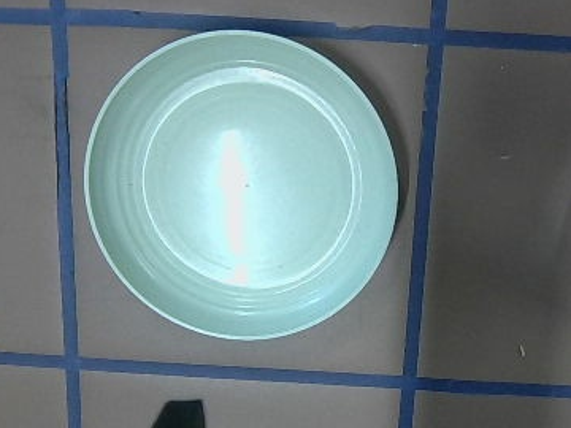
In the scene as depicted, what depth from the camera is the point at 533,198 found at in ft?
1.555

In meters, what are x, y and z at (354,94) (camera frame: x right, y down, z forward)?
(0.045, -0.077, 0.473)

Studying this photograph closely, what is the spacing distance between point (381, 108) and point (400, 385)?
0.632 ft

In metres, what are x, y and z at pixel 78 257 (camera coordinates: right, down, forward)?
(-0.141, 0.030, 0.522)

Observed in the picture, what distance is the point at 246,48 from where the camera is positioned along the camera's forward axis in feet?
1.571

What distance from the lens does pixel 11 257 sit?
0.528 meters

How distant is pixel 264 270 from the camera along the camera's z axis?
50.3 cm

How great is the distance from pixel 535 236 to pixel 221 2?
257mm

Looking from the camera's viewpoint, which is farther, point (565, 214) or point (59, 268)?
point (59, 268)

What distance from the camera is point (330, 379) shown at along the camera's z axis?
1.681 feet

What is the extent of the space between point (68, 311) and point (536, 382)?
33.0 cm

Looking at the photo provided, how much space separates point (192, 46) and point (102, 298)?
0.184 m

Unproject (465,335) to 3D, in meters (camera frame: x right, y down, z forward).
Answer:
(0.124, 0.084, 0.494)

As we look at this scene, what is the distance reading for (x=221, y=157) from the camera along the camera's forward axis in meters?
0.495

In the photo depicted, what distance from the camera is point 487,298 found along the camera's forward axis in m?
0.488

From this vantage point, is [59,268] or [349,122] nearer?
[349,122]

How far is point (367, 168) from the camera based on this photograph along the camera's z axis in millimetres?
482

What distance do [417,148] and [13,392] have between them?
1.097ft

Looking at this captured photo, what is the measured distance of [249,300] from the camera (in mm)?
506

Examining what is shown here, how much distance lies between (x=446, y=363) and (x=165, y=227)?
0.214 m

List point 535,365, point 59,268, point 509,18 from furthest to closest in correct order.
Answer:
point 59,268 > point 535,365 > point 509,18

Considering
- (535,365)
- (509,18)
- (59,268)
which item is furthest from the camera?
(59,268)

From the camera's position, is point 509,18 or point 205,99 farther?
point 205,99
